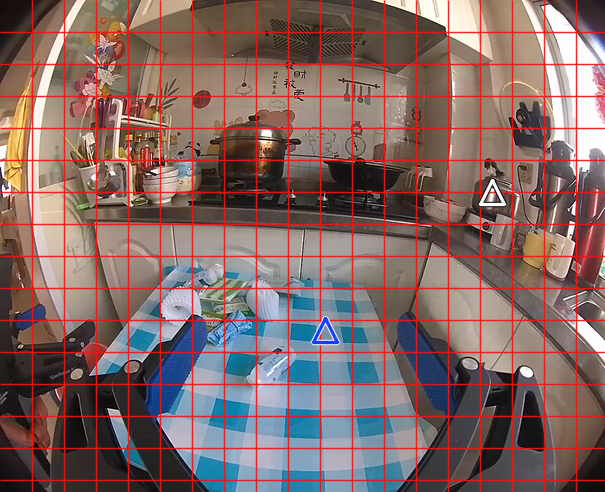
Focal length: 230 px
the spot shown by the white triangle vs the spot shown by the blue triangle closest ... the spot shown by the blue triangle
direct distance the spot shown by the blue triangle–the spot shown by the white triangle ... 71.7 cm
